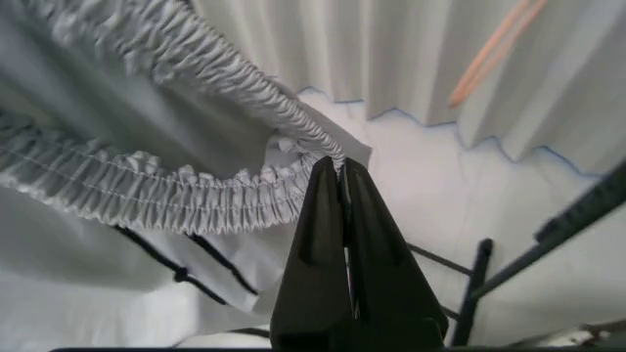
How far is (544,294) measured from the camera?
3.033 ft

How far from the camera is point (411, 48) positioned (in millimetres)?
1081

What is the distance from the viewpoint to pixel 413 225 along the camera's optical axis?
108.8 centimetres

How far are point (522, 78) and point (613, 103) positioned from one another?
0.246 meters

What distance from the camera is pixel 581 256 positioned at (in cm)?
96.7

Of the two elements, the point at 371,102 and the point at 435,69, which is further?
the point at 371,102

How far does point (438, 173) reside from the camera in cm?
118.4

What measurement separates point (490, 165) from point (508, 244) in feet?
1.011

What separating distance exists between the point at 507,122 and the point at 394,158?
0.403 metres

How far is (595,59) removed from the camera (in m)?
0.787

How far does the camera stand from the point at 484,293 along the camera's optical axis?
0.824 metres

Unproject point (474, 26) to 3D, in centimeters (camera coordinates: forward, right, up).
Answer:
(91.3, 48.0, 43.6)

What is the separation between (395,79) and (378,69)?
0.297 feet

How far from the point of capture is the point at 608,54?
781mm

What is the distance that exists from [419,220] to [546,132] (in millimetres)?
500

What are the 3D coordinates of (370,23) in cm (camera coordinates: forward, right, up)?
(102.5, 19.4, 49.7)

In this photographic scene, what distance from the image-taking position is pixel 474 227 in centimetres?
105.7

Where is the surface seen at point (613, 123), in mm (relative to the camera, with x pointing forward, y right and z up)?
(918, 896, 154)

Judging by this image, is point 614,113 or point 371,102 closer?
point 614,113

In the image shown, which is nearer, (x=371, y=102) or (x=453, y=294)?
(x=453, y=294)

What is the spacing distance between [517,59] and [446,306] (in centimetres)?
74.8
